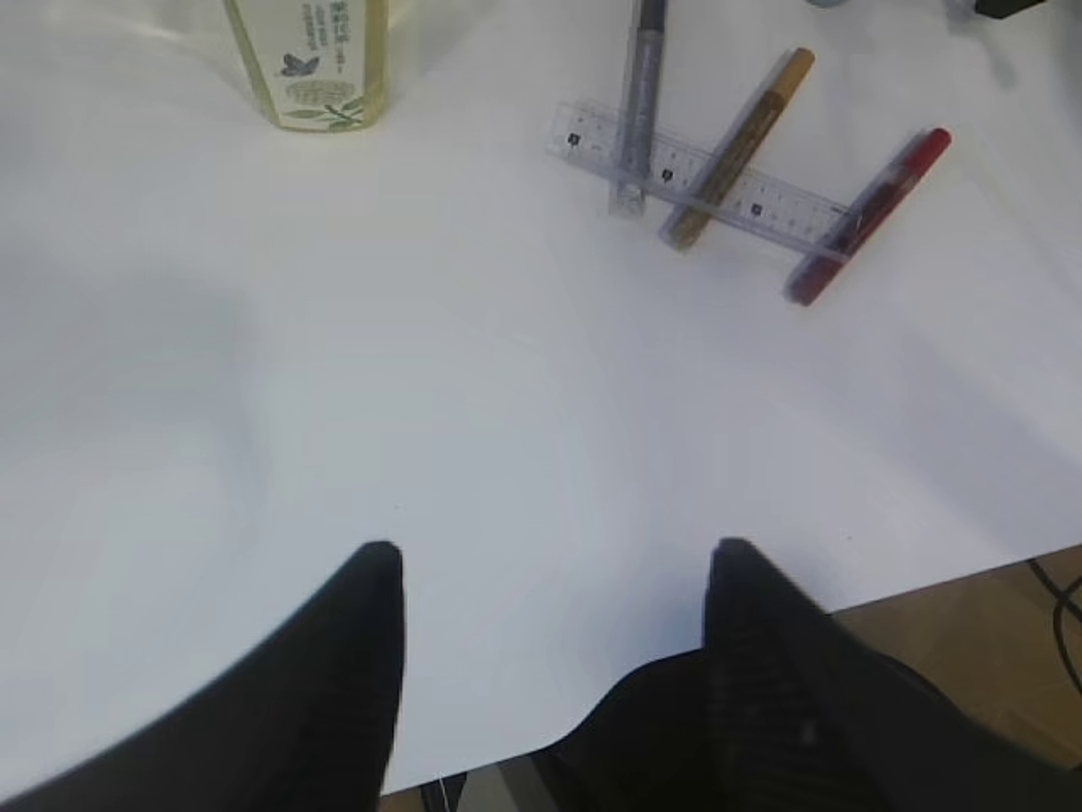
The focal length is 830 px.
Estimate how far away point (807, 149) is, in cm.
44.9
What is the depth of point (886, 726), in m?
0.073
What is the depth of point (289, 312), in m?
0.390
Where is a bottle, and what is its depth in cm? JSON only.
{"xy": [313, 60], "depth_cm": 32.6}
